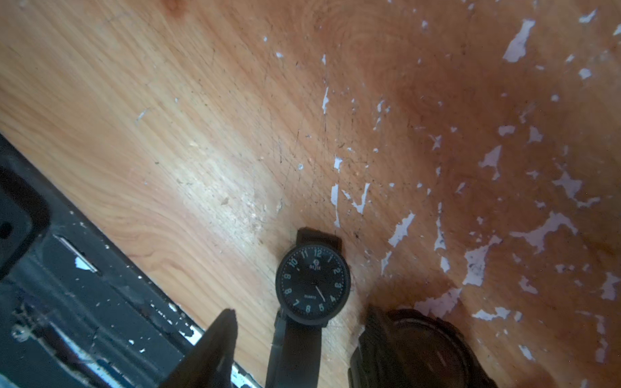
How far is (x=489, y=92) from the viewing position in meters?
0.14

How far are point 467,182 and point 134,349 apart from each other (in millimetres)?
265

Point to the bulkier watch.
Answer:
(417, 347)

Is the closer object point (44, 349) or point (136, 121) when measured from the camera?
point (136, 121)

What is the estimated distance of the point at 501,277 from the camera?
161mm

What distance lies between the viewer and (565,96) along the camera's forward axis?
14.3 centimetres

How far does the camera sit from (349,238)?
15.7 centimetres

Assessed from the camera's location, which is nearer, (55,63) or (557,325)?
(55,63)

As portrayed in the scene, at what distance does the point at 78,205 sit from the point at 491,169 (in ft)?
0.92

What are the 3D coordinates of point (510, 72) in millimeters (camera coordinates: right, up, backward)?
(122, 70, -142)

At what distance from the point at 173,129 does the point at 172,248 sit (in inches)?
2.96

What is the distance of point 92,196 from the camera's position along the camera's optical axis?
0.493 feet

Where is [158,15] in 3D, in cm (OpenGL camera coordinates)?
(-9.2, 10.1, -13.2)

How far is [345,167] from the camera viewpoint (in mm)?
148

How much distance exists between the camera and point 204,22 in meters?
0.13

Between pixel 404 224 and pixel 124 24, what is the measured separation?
0.697 feet

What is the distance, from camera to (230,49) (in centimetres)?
13.6
